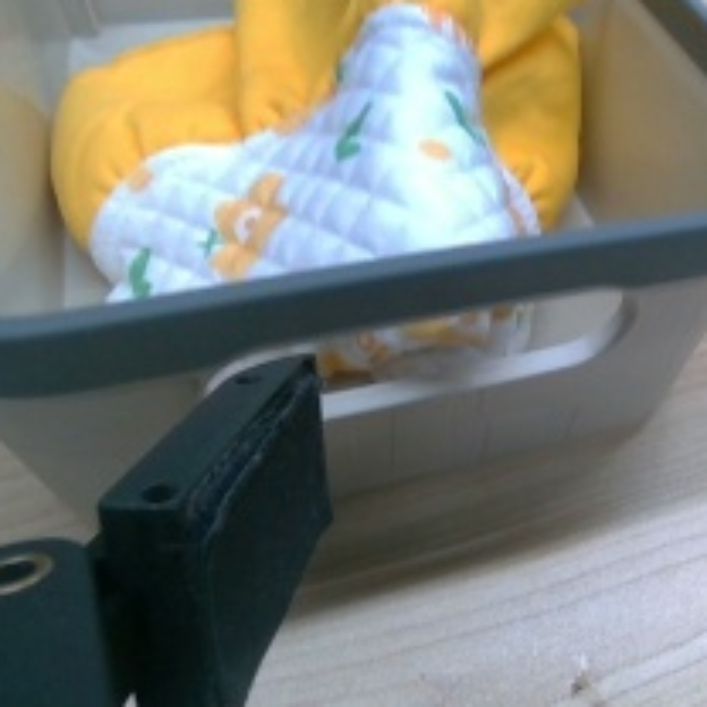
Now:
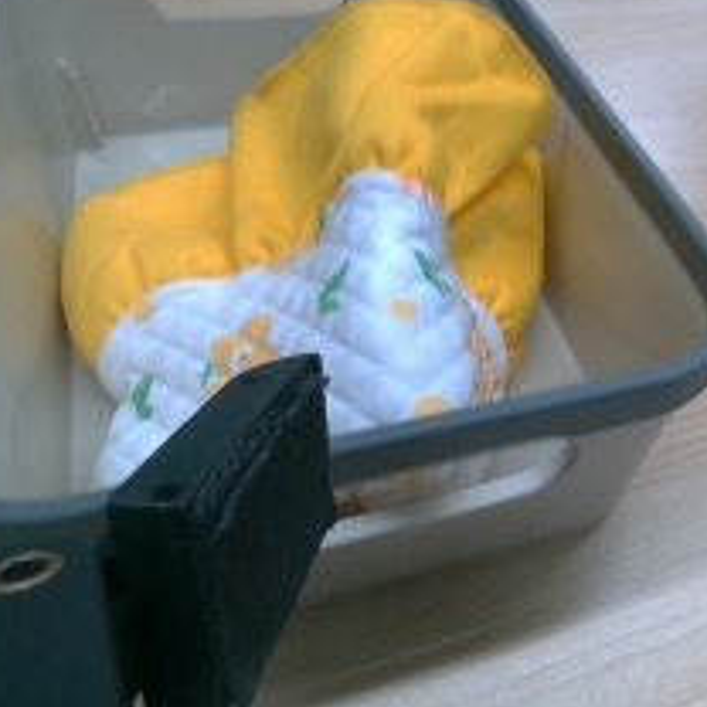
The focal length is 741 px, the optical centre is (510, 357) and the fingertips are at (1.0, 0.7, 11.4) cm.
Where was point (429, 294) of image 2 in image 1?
[463, 139]
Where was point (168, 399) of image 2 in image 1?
[167, 273]
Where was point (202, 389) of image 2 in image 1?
[204, 260]
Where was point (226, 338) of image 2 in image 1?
[231, 204]
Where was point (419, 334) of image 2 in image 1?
[452, 178]
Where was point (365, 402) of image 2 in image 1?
[390, 246]
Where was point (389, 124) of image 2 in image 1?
out of view
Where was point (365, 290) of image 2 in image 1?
[390, 130]
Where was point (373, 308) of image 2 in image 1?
[399, 148]
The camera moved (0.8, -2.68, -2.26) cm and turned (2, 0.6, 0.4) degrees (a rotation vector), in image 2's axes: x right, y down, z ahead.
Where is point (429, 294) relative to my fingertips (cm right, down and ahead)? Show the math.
Match in image 1: (463, 139)
Lens distortion: small
Without the rotation = (463, 139) rotated by (-2, -0.6, -0.4) degrees = (454, 167)
Shift in y = 167 - 294 = -127 px
Pixels from centre = 167 - 357 = -190 px
Depth = (focal length * move down - pixels from centre * move ahead) / shift = (741 * (-2.68) - (-190) * (-2.26)) / (-127) = (-1985.88 - 429.4) / (-127) = -2415.28 / (-127) = 19.0 cm
Right of the camera = (x - centre x) * depth / focal length = (429 - 510) * 19.0 / 741 = -2.1 cm
Down from the camera = (y - centre y) * depth / focal length = (294 - 357) * 19.0 / 741 = -1.6 cm
From the fingertips = (right, down, depth) - fingertips = (-2.1, -1.6, 19.0) - (1.0, 0.7, 11.4) = (-3.1, -2.3, 7.6) cm
If I closed now, would that point be between the fingertips? no
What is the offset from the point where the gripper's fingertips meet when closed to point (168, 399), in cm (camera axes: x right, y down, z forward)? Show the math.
Match in image 1: (167, 273)
Lens distortion: small
Without the rotation = (167, 273) rotated by (-2, -0.6, -0.4) degrees = (158, 301)
Shift in y = 301 - 399 = -98 px
Pixels from centre = 301 - 357 = -56 px
Depth = (focal length * move down - pixels from centre * move ahead) / shift = (741 * (-2.68) - (-56) * (-2.26)) / (-98) = (-1985.88 - 126.56) / (-98) = -2112.44 / (-98) = 21.6 cm
Right of the camera = (x - centre x) * depth / focal length = (168 - 510) * 21.6 / 741 = -10.0 cm
Down from the camera = (y - centre y) * depth / focal length = (399 - 357) * 21.6 / 741 = 1.2 cm
From the fingertips = (right, down, depth) - fingertips = (-10.0, 1.2, 21.6) - (1.0, 0.7, 11.4) = (-11.0, 0.5, 10.2) cm
If I closed now, would that point be between the fingertips? no
